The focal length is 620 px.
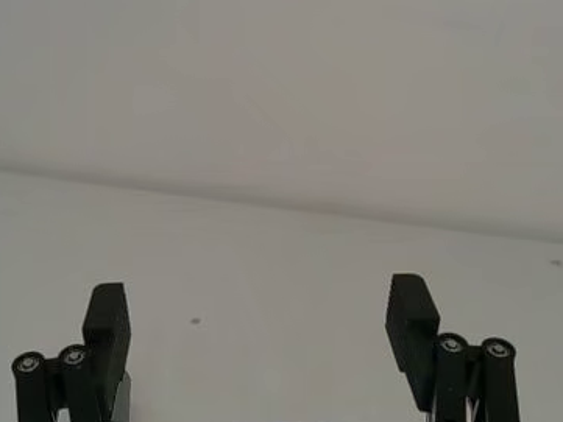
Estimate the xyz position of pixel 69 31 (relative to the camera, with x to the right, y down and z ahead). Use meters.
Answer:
(-0.168, -0.142, 0.473)

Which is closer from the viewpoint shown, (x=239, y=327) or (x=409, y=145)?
(x=239, y=327)

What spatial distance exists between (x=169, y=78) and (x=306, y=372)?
0.833ft

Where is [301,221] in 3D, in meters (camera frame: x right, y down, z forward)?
(0.015, 0.009, 0.489)

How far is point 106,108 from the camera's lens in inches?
19.78

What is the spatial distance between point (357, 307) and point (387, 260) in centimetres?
5.9

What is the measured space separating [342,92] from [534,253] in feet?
0.604

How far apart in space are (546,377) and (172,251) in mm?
253

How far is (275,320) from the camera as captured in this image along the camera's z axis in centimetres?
39.1

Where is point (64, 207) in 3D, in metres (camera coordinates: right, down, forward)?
(-0.175, -0.003, 0.484)

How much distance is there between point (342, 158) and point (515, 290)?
0.157 m

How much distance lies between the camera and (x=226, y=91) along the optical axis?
0.472m

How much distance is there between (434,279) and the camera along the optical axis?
434mm

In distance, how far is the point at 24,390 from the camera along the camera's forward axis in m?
0.138

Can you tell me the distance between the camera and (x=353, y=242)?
1.545 ft

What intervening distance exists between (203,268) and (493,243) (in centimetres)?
22.0

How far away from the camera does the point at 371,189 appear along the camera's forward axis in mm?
490

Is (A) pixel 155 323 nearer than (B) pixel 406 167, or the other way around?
(A) pixel 155 323

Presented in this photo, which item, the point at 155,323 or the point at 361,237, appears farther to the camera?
the point at 361,237

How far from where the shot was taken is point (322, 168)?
49.1cm

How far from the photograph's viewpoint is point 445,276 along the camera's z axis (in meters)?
0.437
